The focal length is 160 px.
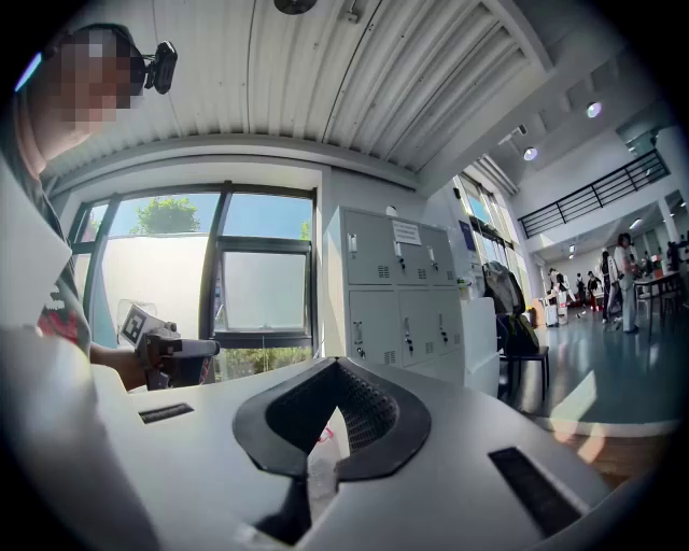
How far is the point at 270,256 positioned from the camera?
143.6 centimetres

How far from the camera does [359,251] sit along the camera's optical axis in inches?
33.01

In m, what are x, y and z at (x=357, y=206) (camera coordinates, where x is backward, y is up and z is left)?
(-1.473, 0.679, -0.161)

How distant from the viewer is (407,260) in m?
0.93

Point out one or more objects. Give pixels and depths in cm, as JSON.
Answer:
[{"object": "lockers", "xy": [393, 288], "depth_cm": 85.4}]

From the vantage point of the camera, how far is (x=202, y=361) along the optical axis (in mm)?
215

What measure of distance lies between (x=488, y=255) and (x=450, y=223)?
179.7 cm

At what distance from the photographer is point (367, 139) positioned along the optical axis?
4.450 ft

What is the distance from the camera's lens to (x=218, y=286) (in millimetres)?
1230

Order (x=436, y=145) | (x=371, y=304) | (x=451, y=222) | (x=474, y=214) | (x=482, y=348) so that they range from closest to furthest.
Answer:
(x=371, y=304) → (x=482, y=348) → (x=436, y=145) → (x=451, y=222) → (x=474, y=214)

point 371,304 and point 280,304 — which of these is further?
point 280,304

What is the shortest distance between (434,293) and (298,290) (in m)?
1.10

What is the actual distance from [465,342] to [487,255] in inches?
114.90

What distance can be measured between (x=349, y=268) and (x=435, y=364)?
780 millimetres

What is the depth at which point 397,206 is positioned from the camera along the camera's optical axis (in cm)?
165.8

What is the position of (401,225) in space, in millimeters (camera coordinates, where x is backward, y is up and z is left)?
(-984, 333, -384)

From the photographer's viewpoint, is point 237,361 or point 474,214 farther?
point 474,214

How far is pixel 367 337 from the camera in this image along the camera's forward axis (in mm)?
746
